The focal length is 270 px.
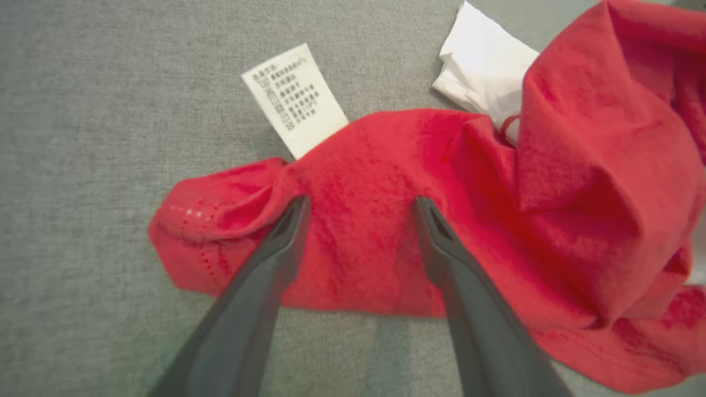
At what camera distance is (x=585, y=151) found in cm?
9.1

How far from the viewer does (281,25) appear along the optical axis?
146mm

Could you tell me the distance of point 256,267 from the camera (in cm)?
7.2

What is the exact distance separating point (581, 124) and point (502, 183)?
4.0 centimetres

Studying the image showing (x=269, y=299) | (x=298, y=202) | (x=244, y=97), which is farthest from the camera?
(x=244, y=97)

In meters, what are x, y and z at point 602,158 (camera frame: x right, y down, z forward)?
(0.085, -0.011, 0.089)

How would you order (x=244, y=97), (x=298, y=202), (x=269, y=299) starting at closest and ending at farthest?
(x=269, y=299)
(x=298, y=202)
(x=244, y=97)

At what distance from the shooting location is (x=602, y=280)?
0.090 m

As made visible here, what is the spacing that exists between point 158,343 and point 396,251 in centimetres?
8.5

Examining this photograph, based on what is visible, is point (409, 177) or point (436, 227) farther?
point (409, 177)

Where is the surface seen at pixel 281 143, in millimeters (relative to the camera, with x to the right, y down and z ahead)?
(-31, -20, 117)

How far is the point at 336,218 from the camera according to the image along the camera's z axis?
104 mm

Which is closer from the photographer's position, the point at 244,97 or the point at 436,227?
the point at 436,227

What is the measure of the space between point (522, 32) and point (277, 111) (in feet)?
0.879

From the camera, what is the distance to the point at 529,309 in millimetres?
99

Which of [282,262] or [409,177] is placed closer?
[282,262]

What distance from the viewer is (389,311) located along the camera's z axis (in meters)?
0.105

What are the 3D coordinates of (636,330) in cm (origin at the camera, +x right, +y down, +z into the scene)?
(15.2, 7.5, 13.5)

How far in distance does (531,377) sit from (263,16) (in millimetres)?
182

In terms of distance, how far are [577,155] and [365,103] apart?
0.093 m

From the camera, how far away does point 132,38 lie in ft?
0.375

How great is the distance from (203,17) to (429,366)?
0.190 metres

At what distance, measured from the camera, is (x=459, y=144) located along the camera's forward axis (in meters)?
0.127
